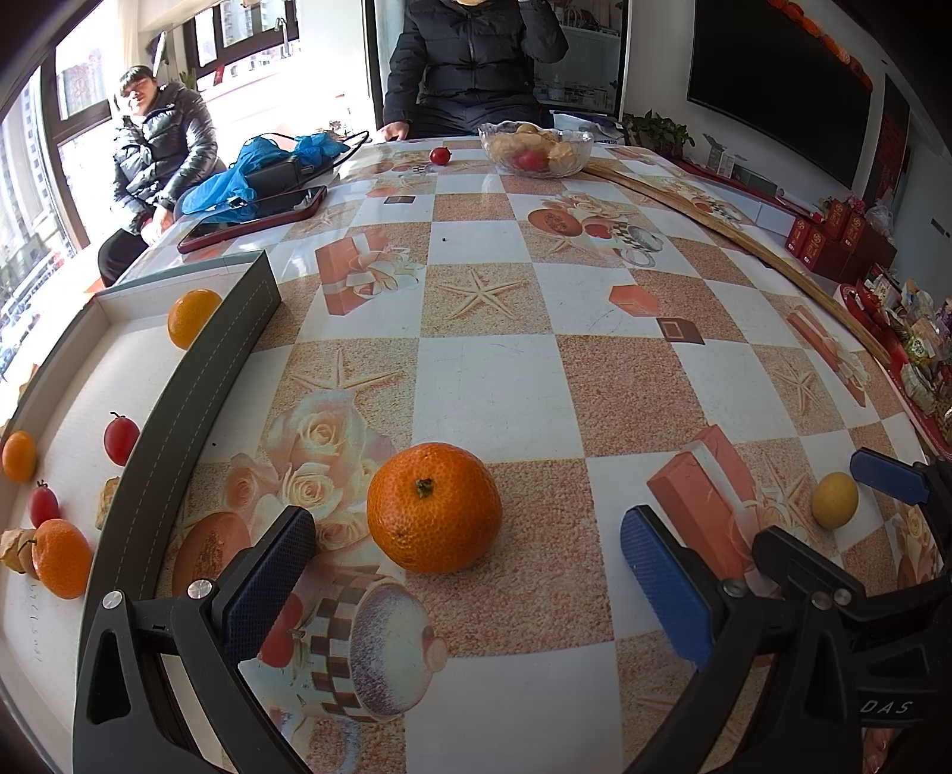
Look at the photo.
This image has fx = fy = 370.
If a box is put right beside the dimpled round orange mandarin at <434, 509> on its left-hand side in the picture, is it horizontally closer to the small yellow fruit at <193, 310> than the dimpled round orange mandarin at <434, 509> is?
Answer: Yes.
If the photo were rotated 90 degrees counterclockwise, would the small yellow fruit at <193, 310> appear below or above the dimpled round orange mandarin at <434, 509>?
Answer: Below.
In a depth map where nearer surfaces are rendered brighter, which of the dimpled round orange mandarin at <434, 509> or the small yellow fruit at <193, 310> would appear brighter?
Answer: The dimpled round orange mandarin.
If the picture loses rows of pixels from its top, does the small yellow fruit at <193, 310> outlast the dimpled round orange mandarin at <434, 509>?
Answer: No.
